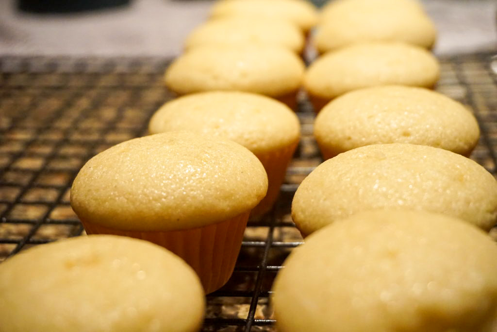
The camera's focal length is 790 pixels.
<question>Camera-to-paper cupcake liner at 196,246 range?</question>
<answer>28.8 cm.</answer>
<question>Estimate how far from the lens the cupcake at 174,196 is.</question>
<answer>27.0 cm.</answer>
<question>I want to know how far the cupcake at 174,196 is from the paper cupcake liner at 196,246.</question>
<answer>2.7 cm.</answer>
